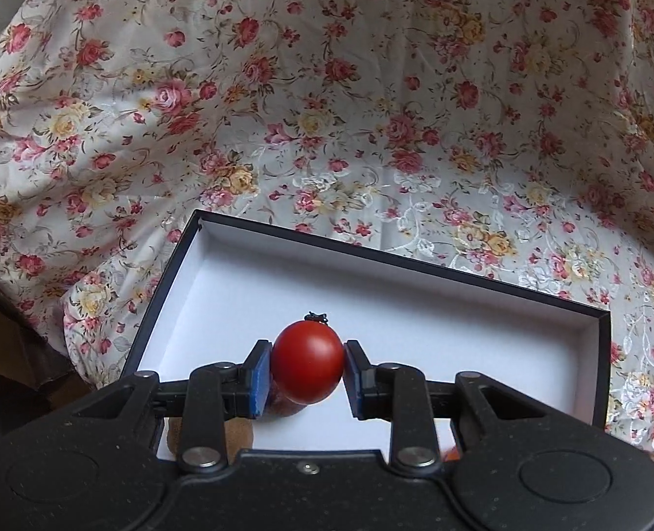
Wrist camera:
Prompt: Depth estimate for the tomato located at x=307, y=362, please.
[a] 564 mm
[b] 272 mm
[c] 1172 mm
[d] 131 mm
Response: [d]

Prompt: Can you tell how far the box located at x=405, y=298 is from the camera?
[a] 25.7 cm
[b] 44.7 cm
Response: [a]

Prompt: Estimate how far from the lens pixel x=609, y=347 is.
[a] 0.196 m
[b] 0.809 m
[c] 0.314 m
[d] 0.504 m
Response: [a]

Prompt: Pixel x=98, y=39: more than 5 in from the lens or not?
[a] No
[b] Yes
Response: [b]

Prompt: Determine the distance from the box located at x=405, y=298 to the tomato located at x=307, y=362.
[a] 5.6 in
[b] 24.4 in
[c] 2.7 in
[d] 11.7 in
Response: [a]

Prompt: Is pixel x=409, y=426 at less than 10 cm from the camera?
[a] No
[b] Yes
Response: [b]

